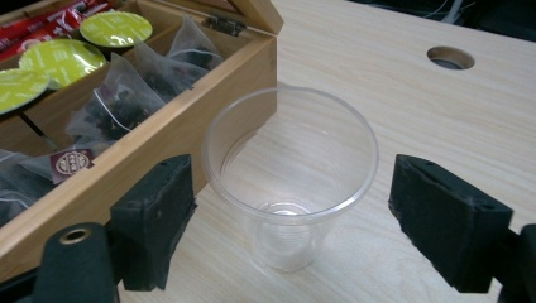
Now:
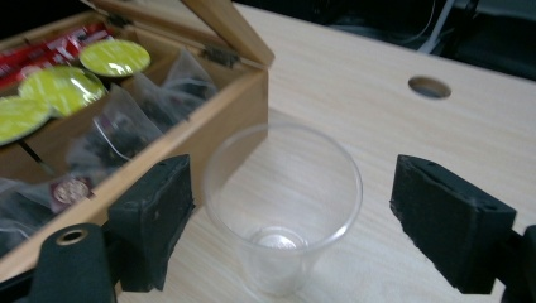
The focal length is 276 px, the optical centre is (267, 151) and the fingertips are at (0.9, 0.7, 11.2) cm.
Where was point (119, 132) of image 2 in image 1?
[120, 103]
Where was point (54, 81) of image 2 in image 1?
[55, 53]
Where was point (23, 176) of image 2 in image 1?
[24, 148]
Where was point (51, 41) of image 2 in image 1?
[51, 14]
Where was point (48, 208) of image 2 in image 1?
[49, 180]
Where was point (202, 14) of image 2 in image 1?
out of view
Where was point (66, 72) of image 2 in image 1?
[66, 44]
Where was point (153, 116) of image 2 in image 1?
[155, 86]
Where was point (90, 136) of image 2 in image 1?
[91, 108]
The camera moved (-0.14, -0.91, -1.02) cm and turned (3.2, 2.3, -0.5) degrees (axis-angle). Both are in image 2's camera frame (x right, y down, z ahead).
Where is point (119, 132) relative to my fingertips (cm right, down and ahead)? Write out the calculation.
Match in image 1: (120, 103)
Lens distortion: small, but the point shifts too little to triangulate reliably
Estimated depth ≈ 17.5 cm
Right of the camera = (x − centre x) × depth / focal length = (119 − 267) × 17.5 / 276 = -9.4 cm
Down from the camera = (y − centre y) × depth / focal length = (132 − 151) × 17.5 / 276 = -1.2 cm
Offset = (right, down, depth) − fingertips = (-9.4, -1.2, 17.5) − (0.9, 0.7, 11.2) = (-10.3, -1.9, 6.3) cm
If I closed now, would that point be between the fingertips? no
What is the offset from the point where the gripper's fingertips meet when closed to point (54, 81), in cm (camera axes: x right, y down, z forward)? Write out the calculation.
Match in image 1: (55, 53)
Lens distortion: small
Corrected for the turn = (55, 53) rotated by (-3.2, -2.3, 0.5) degrees = (42, 65)
Parallax in y = 65 − 81 = -16 px
Pixels from centre = 65 − 151 = -86 px
Depth = (focal length × move down − pixels from centre × move ahead) / parallax = (276 × (-0.91) − (-86) × (-1.02)) / (-16) = (-251.16 − 87.72) / (-16) = -338.88 / (-16) = 21.2 cm
Right of the camera = (x − centre x) × depth / focal length = (54 − 267) × 21.2 / 276 = -16.4 cm
Down from the camera = (y − centre y) × depth / focal length = (81 − 151) × 21.2 / 276 = -5.4 cm
Offset = (right, down, depth) − fingertips = (-16.4, -5.4, 21.2) − (0.9, 0.7, 11.2) = (-17.3, -6.1, 10.0) cm
If I closed now, would that point be between the fingertips? no
